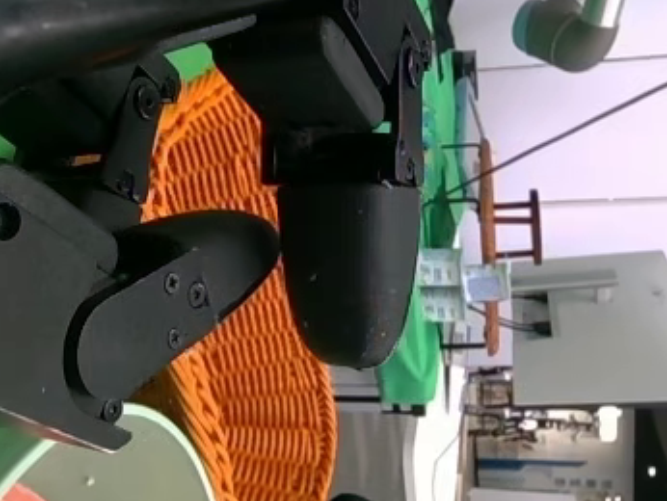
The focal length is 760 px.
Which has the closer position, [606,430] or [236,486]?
[236,486]

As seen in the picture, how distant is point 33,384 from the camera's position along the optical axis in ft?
0.298

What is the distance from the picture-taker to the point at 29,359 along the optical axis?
0.295ft

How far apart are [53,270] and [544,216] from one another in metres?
2.104

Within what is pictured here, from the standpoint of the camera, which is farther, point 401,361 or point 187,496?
point 401,361

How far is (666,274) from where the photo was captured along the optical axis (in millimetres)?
1580

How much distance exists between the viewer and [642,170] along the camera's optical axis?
1979mm

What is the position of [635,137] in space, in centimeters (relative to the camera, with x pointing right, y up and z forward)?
(78.2, 29.4, 195.7)

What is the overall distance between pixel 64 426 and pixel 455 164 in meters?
1.435

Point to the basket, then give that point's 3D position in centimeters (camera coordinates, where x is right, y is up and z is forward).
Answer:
[261,390], at (-4.8, -9.1, 50.6)

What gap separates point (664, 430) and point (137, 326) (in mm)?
5939

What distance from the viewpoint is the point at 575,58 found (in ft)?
4.680

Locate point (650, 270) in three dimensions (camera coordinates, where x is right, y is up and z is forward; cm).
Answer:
(66.5, -4.1, 160.2)

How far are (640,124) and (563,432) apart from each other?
3968 millimetres

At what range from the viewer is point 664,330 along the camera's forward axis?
1415 mm

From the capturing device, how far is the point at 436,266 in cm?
101.4

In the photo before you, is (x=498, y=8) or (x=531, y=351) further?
(x=498, y=8)

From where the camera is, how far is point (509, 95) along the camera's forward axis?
2029 mm
